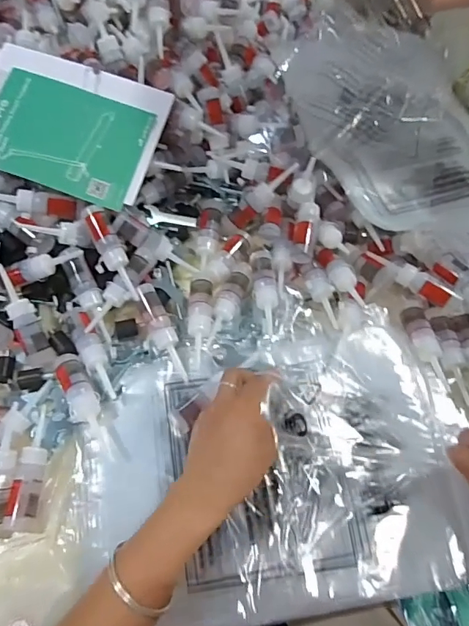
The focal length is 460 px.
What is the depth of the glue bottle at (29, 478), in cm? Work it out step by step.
Opposite edges: (41, 408), (33, 533)
Real size ≈ 11.4 cm
Apparent size = sqrt((41 - 33)^2 + (533 - 408)^2) = 125 px
Depth = focal length * real size / apparent size = 460 * 11.4 / 125 = 42.0 cm
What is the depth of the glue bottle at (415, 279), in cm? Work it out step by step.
Opposite edges: (365, 250), (448, 303)
Real size ≈ 10.8 cm
Apparent size = sqrt((448 - 365)^2 + (303 - 250)^2) = 98 px
Depth = focal length * real size / apparent size = 460 * 10.8 / 98 = 50.7 cm
